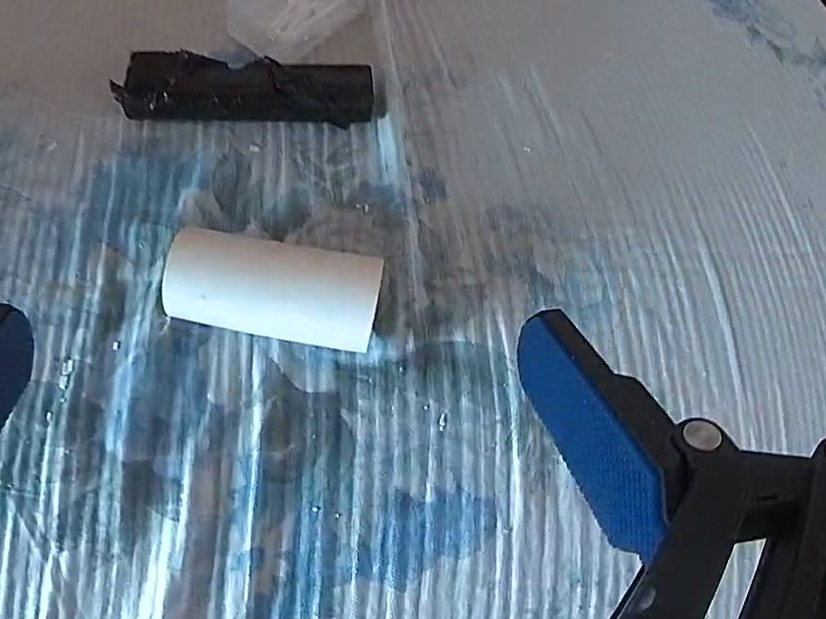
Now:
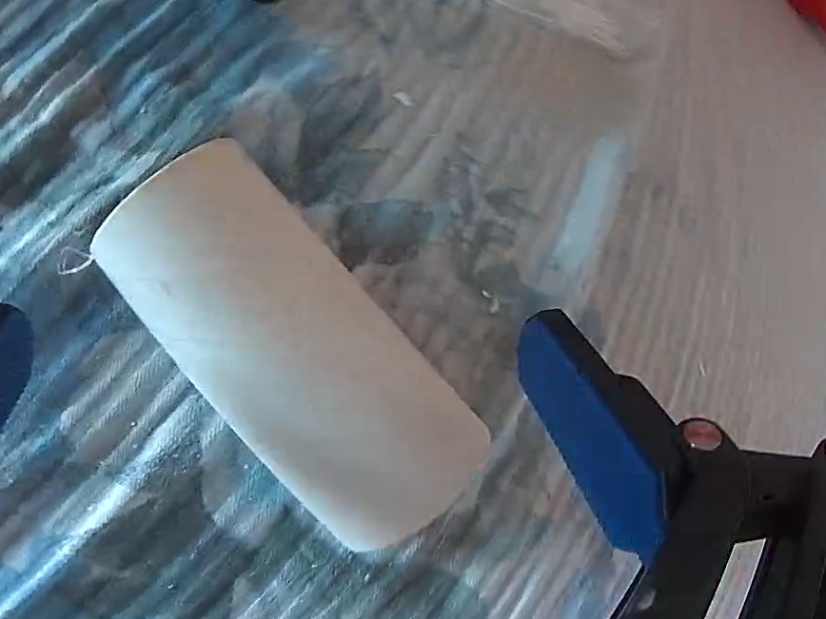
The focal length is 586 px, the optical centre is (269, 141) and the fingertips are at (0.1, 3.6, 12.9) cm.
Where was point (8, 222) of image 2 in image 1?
[120, 336]
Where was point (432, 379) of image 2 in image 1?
[356, 258]
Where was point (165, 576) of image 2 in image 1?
[307, 434]
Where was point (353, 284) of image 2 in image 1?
[289, 245]
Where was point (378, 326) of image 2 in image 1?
[313, 253]
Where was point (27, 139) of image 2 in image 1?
[99, 296]
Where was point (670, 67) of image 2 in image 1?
[394, 0]
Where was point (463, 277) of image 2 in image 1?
[340, 207]
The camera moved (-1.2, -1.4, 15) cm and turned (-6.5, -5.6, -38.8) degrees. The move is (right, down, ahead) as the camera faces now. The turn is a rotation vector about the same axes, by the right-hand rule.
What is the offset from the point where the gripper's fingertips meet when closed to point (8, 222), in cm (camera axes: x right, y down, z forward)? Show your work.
In image 1: (120, 336)
Lens distortion: large, but it has little effect on this depth
With the camera's turn undone = (120, 336) rotated by (6.5, 5.6, 38.8) degrees = (115, 155)
Shift in x = 115 - 8 = 107 px
Pixels from centre = 115 - 269 = -154 px
Depth = (focal length × move right - pixels from centre × move ahead) / shift = (586 × (-1.2) - (-154) × 15) / 107 = (-703.2 - (-2310)) / 107 = 1606.8 / 107 = 15.0 cm
Right of the camera ≈ -7.3 cm
Down from the camera ≈ 2.2 cm
Offset = (right, down, depth) - fingertips = (-7.3, 2.2, 15.0) - (0.1, 3.6, 12.9) = (-7.4, -1.4, 2.1) cm
Between the fingers? no
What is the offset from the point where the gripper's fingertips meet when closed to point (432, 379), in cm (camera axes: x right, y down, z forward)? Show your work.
In image 1: (356, 258)
Lens distortion: too large to triangulate
Depth ≈ 12.4 cm
Right of the camera ≈ 3.8 cm
Down from the camera ≈ 5.5 cm
Offset = (right, down, depth) - fingertips = (3.8, 5.5, 12.4) - (0.1, 3.6, 12.9) = (3.7, 1.9, -0.5) cm
Between the fingers? maybe
